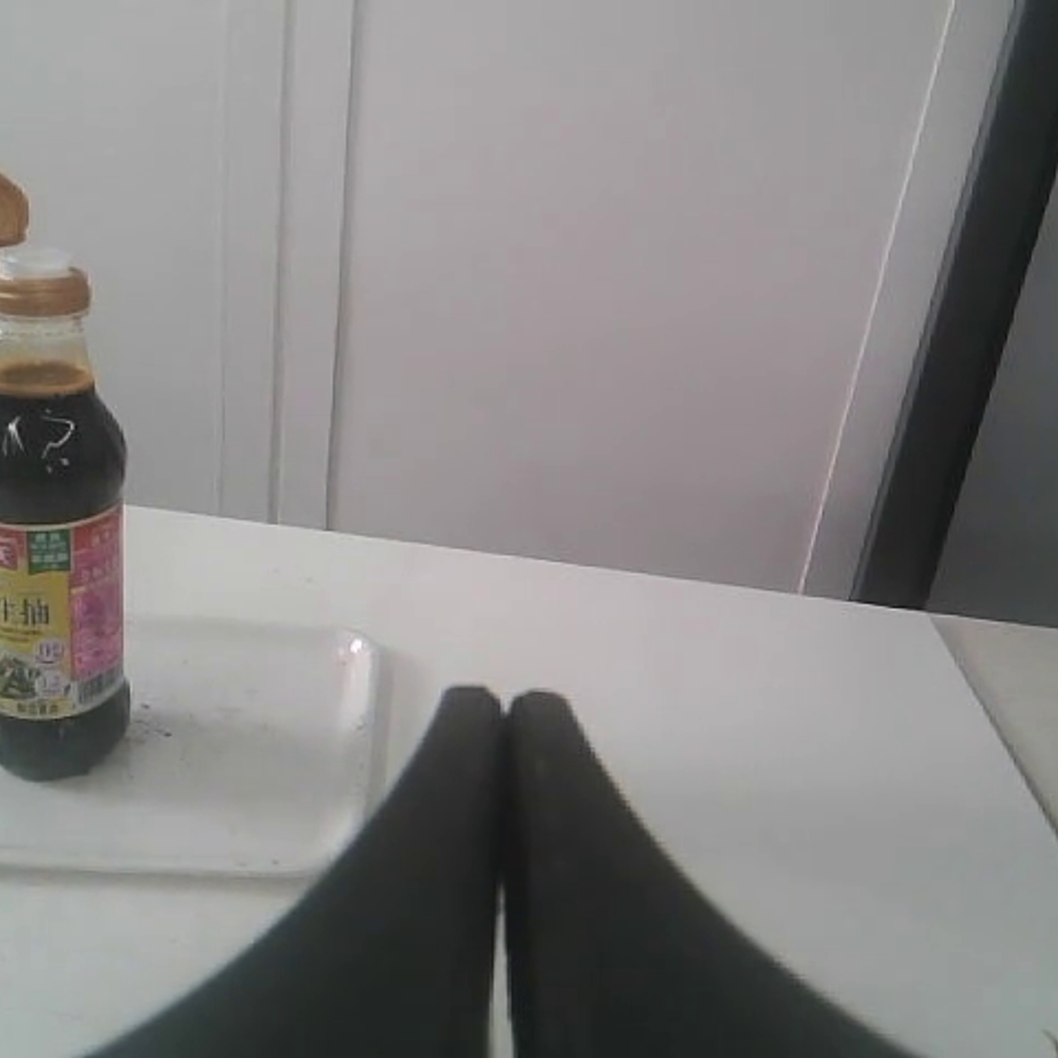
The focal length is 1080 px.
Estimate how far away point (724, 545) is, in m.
1.240
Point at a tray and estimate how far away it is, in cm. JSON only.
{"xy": [239, 772], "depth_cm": 51.9}
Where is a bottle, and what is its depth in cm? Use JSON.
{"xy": [38, 450], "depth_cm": 44.0}
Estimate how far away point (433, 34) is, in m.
1.061
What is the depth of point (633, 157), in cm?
108.4
